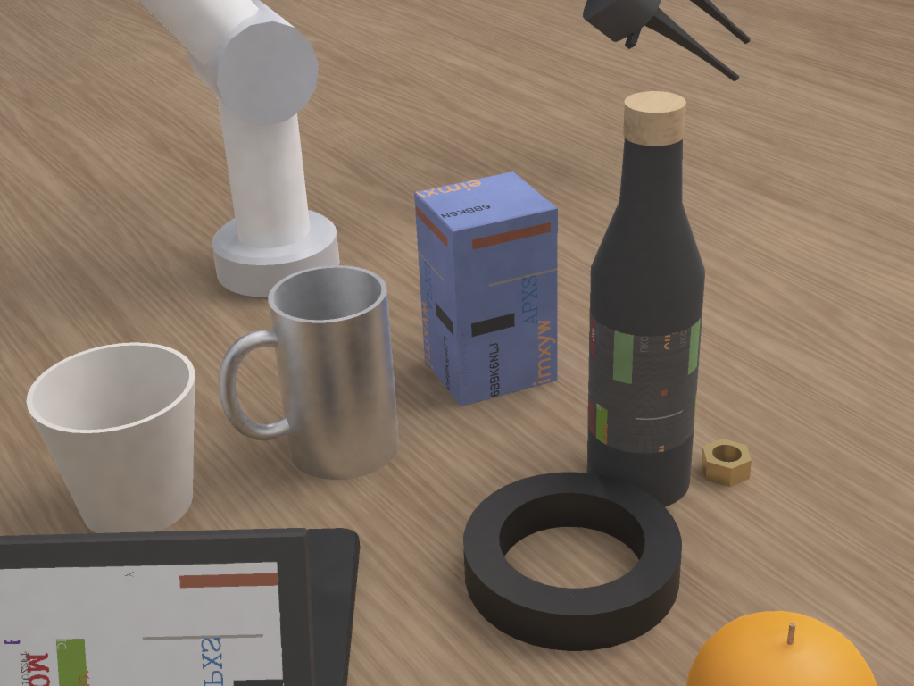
distance camera the box at pixel (488, 286)
Report lengths in cm. Digits only. -> 75.5
which is nearer, the cup at pixel (128, 457) or the spot at (113, 562) -> spot at (113, 562)
Of the spot at (114, 202) and the spot at (305, 292), which is a longer way from the camera? -> spot at (114, 202)
Find the depth of the nut at pixel (726, 463). Report lengths in cm. Digits only. -> 70.7
When you look at this photo, can you tell me which of the two, the spot at (76, 239) or the mug at pixel (326, 372), is positioned farther away from the camera that took it? -> spot at (76, 239)
Compare the depth of the spot at (518, 328) and the spot at (336, 558); which is closer to the camera? -> spot at (336, 558)
Estimate how far from the lens the spot at (381, 265) is. Report lengths in cm. Digits only. -> 96.4
Determine the distance from the cup at pixel (128, 457) to the box at pixel (488, 286). Report lengths in cm. Digits only. -> 24.0
